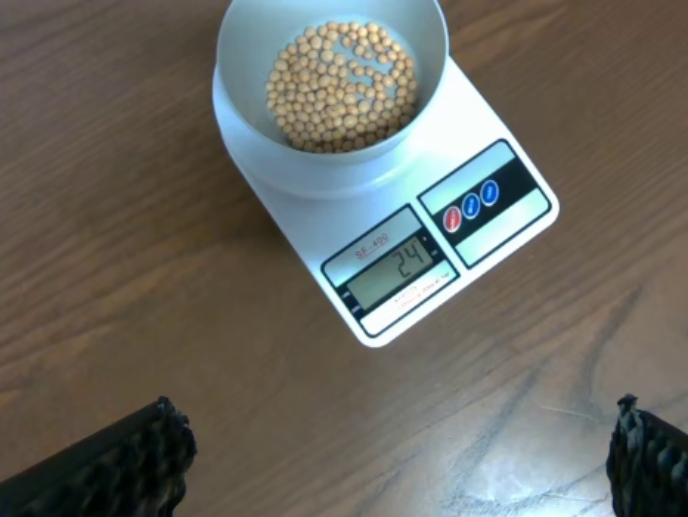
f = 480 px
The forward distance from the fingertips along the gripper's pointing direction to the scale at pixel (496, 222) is twenty-one centimetres.
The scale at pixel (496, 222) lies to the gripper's right.
